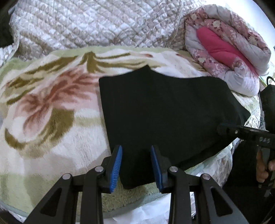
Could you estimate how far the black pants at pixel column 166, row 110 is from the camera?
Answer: 17.7 cm
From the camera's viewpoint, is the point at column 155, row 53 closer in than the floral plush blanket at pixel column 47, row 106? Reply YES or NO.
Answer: NO
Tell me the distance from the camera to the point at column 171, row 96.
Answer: 20.2 cm
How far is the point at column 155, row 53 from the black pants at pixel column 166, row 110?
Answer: 32.8 cm
